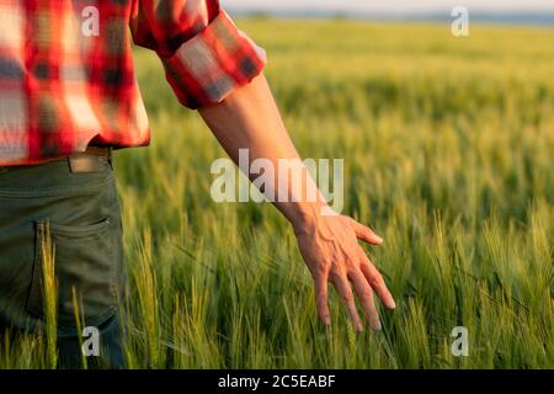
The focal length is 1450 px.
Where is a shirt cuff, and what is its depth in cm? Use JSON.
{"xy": [213, 63], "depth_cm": 213.3}
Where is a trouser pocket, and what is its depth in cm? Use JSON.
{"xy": [79, 271], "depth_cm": 207.3}
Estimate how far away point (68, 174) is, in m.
2.047
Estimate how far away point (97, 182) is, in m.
2.078
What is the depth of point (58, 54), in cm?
204.4
